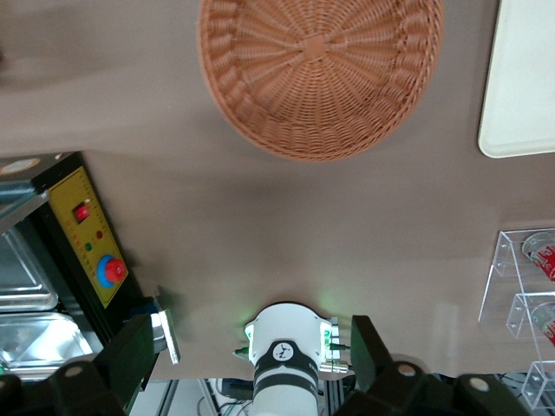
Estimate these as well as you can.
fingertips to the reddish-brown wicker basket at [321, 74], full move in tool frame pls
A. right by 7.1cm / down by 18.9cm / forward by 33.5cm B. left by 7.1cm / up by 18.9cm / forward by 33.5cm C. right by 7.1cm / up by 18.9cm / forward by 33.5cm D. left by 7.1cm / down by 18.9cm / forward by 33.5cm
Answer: C.
